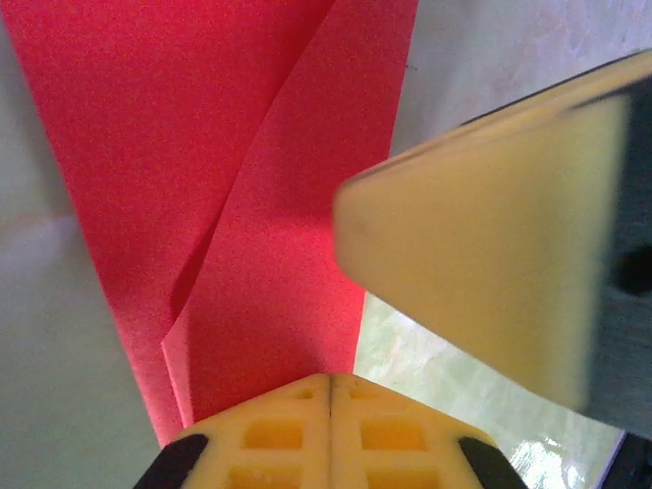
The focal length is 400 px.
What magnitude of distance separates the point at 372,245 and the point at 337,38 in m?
0.046

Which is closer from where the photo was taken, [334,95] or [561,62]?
[334,95]

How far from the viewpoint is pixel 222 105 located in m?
0.068

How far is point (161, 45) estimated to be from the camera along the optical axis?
6.1 centimetres

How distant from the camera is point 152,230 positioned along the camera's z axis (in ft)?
0.209

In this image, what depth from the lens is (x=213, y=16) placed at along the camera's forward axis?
6.5 cm

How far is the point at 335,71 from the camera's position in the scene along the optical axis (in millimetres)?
81

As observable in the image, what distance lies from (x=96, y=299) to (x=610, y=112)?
0.071 metres

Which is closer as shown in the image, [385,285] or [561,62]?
[385,285]

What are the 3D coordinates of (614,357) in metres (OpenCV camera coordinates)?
(0.032, 0.013, 0.044)

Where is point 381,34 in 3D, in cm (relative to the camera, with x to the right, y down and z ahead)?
(1.2, -4.7, 8.8)

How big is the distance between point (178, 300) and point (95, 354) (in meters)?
0.015

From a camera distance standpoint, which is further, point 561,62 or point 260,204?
point 561,62

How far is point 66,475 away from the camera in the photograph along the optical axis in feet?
0.205

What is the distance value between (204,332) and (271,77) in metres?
0.048

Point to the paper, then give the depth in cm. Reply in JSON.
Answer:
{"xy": [255, 203], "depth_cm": 7.4}

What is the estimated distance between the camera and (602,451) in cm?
26.8

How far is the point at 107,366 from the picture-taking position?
0.064 metres
